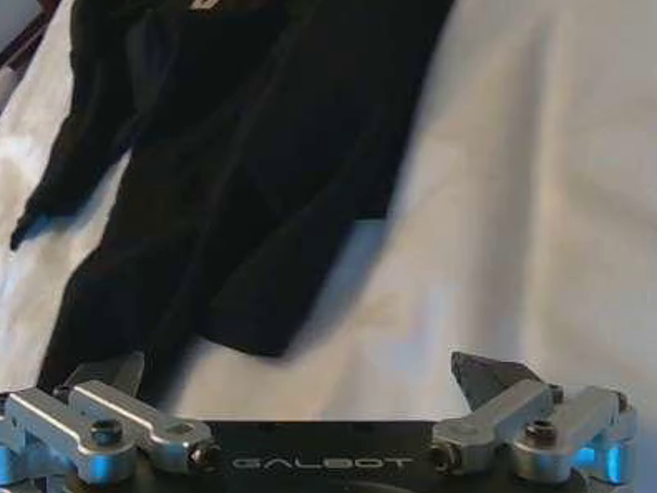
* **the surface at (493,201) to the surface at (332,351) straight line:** 3.5 in
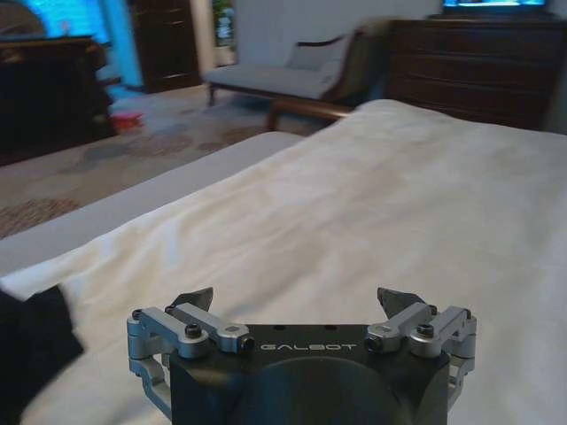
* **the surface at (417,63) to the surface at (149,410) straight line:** 112.6 in
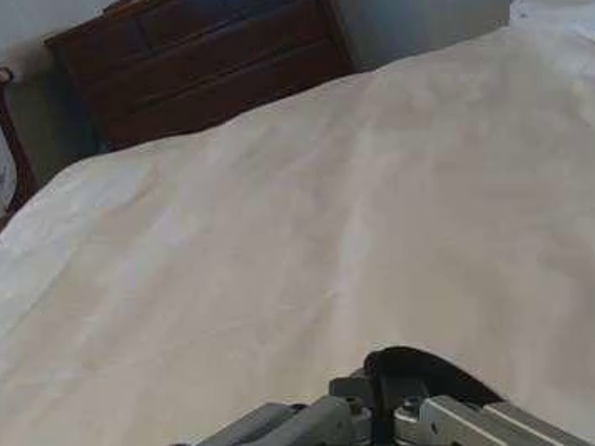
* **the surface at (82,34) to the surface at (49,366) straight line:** 94.2 in
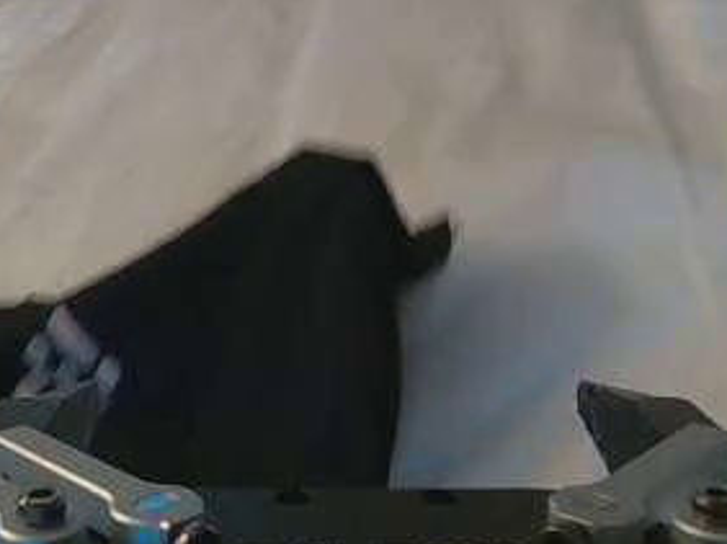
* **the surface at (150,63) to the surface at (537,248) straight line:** 23.3 in
